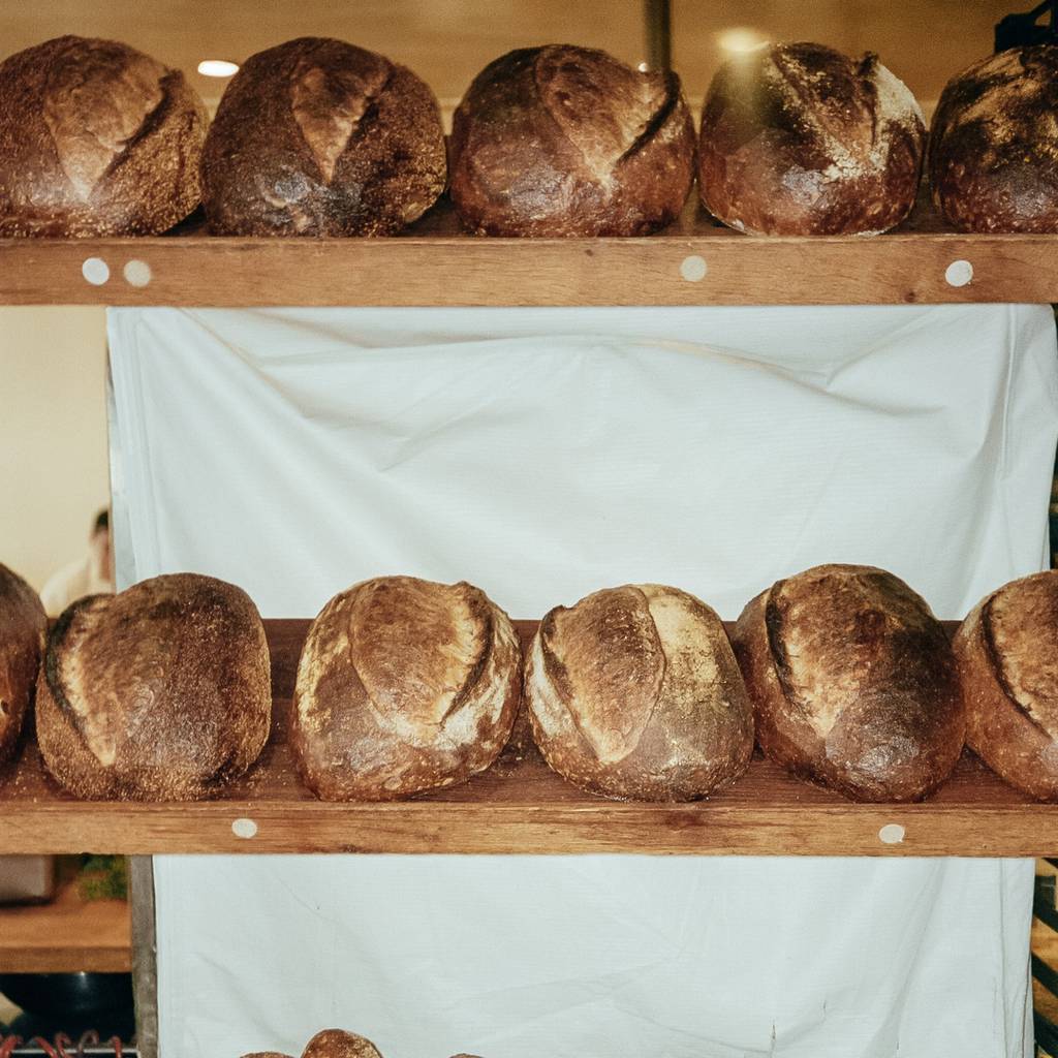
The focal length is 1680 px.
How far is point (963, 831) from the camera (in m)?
1.59
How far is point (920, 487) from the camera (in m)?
1.87
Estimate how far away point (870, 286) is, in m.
1.57
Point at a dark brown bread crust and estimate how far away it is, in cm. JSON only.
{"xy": [569, 146], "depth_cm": 160.3}
